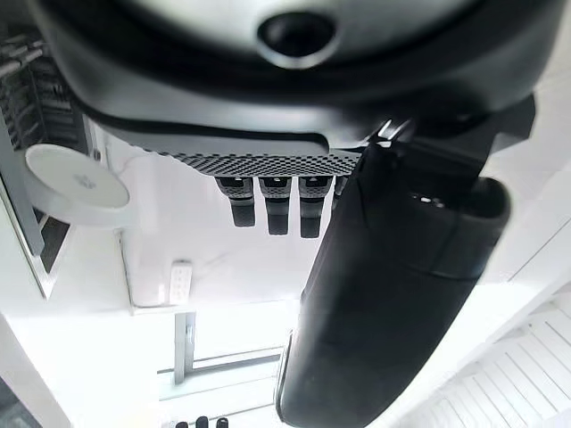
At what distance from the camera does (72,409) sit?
449mm

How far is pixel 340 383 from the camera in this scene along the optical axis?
8.0 centimetres

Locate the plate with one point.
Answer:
(76, 182)

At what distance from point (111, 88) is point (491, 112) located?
0.239 ft

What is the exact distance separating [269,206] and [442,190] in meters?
0.14

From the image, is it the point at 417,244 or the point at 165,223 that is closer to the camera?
the point at 417,244

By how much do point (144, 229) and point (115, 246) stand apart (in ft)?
0.29

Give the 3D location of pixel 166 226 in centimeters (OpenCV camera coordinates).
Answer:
(-41.9, 0.3, 86.6)

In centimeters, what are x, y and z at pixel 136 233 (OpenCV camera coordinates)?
(-50.3, 2.5, 84.6)

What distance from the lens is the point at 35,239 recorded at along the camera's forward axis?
0.32 m

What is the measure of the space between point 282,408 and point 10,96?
22.23 inches

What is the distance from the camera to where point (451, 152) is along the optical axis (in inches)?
2.09

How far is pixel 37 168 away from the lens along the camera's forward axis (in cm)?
39.3

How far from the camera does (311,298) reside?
7.6 centimetres

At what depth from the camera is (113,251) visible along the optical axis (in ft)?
2.51

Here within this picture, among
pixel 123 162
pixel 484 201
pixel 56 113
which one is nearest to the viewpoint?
pixel 484 201

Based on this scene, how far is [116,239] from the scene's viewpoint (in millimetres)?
809

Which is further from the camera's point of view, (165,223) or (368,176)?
(165,223)
